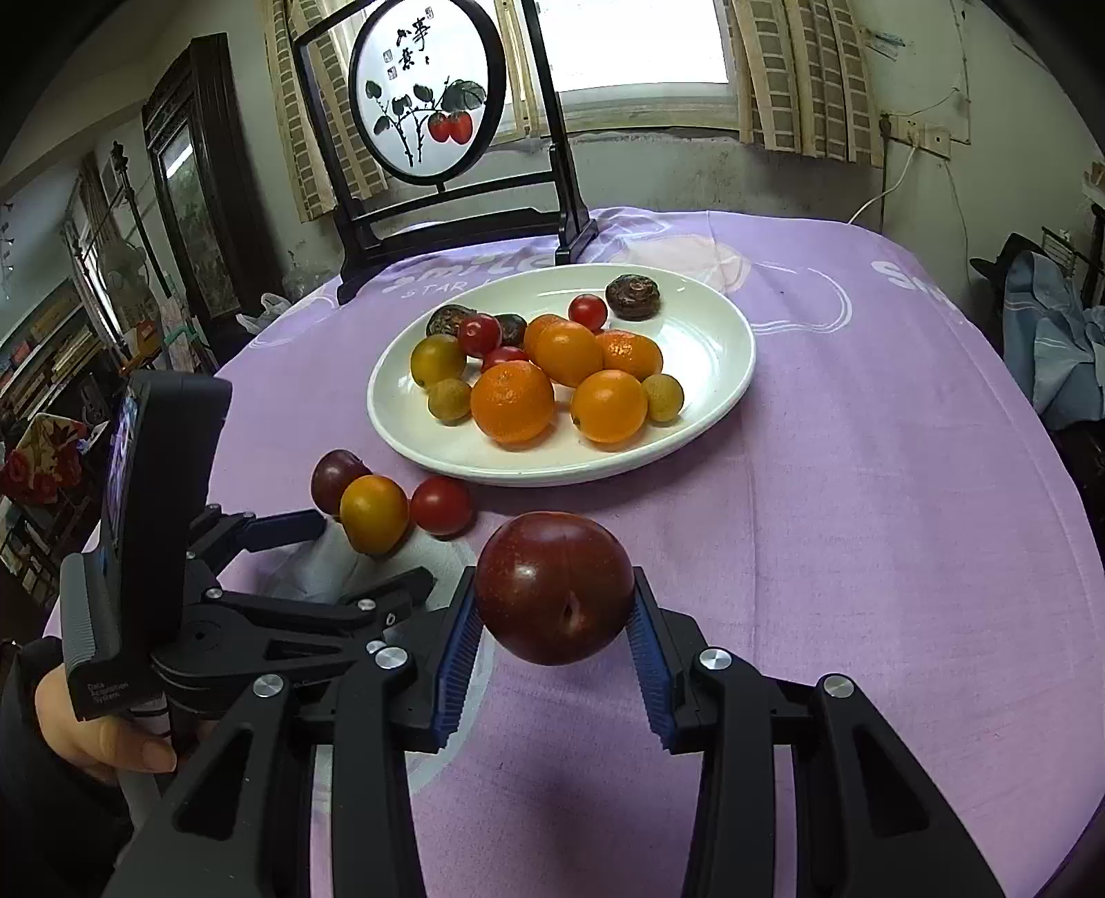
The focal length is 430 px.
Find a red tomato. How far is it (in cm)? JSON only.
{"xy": [443, 500], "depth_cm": 19.8}
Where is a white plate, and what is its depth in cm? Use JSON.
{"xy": [708, 344], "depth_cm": 27.4}
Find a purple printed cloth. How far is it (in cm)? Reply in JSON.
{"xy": [880, 519], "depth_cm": 16.2}
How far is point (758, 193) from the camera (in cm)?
80.5
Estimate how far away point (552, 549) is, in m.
0.099
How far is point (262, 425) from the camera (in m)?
0.334
